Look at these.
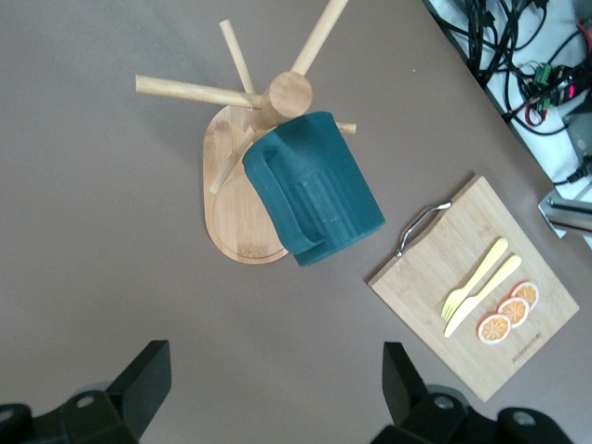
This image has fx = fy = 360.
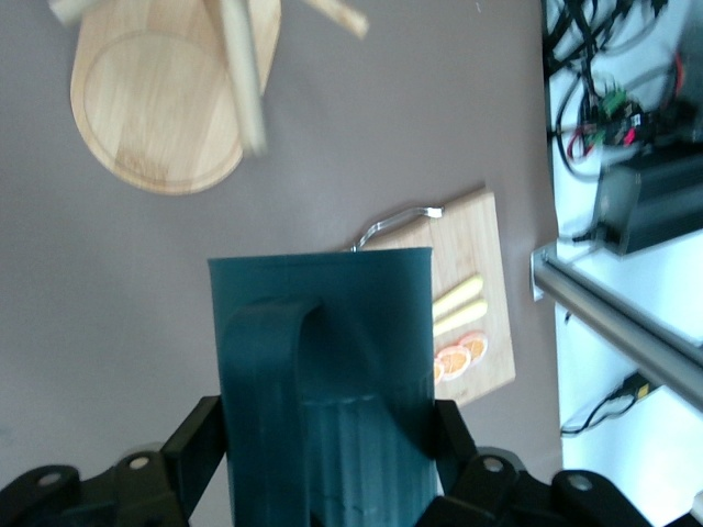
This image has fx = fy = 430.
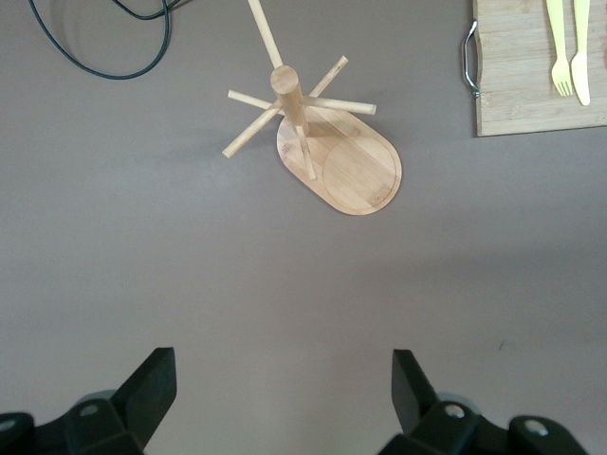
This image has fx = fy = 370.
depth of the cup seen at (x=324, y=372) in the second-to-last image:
11.4 cm
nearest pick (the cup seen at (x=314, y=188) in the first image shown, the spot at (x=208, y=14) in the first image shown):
the cup seen at (x=314, y=188) in the first image shown
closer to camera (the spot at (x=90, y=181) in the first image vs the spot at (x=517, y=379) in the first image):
the spot at (x=90, y=181) in the first image
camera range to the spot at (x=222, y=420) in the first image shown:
54.9 cm
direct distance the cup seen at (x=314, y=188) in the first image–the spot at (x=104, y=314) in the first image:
38.9 cm
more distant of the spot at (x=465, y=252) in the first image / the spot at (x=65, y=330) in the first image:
the spot at (x=465, y=252) in the first image
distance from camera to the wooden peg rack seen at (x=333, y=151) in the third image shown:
59.4 cm
